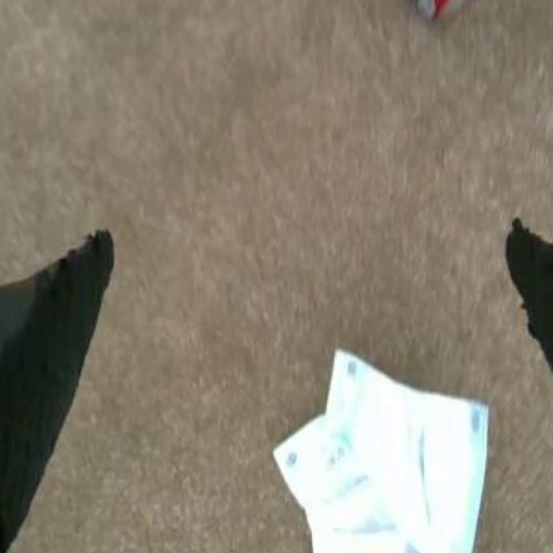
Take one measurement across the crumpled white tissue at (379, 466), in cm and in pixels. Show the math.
Actual size ~ 11.0 cm
Edges: (274, 450), (483, 482)
Size in the image = sqrt((483 - 274)**2 + (482 - 450)**2) = 211 px
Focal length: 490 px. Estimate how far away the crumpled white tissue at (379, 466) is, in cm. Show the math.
Depth = focal length * actual size / size in the image = 490 * 11.0 / 211 = 25.5 cm
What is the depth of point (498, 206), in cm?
31.0
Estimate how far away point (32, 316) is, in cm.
8.7
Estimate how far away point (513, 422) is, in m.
0.281
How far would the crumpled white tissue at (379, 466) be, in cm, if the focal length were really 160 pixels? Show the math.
Depth = focal length * actual size / size in the image = 160 * 11.0 / 211 = 8.3 cm
